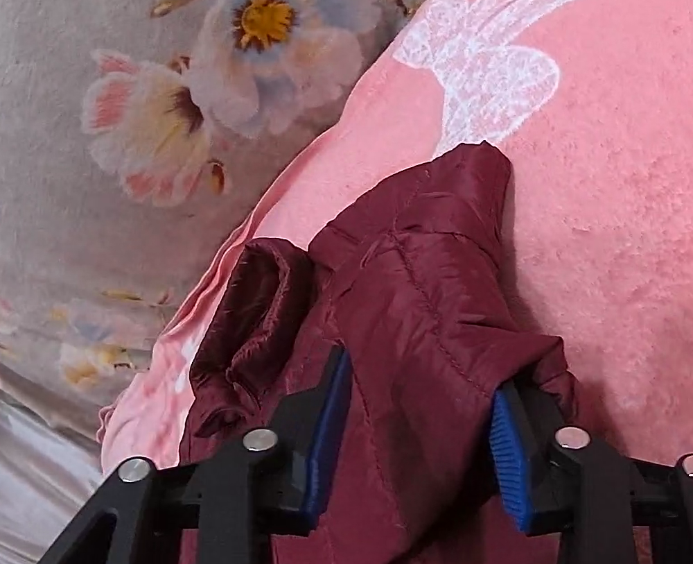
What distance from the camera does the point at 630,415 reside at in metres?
0.10

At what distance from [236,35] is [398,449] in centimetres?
42.2

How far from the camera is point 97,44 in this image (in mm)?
345

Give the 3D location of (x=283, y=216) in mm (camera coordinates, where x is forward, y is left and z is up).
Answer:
(444, 67, 68)

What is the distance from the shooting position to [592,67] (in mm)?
170

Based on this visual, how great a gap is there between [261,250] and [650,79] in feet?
0.91

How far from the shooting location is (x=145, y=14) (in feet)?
1.11

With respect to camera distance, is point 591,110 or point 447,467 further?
point 591,110

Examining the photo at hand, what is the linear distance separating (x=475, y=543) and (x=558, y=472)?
0.06m

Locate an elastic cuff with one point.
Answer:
(251,312)

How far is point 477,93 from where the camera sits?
0.26 meters

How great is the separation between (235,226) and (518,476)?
1.824 feet

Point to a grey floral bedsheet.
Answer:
(29, 64)

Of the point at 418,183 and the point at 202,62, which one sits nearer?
the point at 418,183

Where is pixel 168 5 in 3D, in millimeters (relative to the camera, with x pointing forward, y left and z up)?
(341, 193, 269)

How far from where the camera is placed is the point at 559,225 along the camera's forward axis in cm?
15.6

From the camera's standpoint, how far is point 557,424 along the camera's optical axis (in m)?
0.08

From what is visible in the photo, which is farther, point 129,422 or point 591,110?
point 129,422

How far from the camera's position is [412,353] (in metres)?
0.13

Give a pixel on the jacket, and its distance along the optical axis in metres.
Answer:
[425, 284], 0.148 metres
